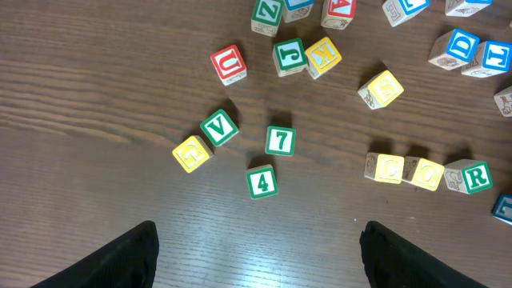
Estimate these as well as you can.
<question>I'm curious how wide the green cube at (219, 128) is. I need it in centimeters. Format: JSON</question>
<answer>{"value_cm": 3.2}</answer>
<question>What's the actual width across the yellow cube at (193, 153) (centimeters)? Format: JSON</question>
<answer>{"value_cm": 3.4}</answer>
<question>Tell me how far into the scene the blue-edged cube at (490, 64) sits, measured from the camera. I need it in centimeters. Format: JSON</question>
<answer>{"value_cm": 28.2}</answer>
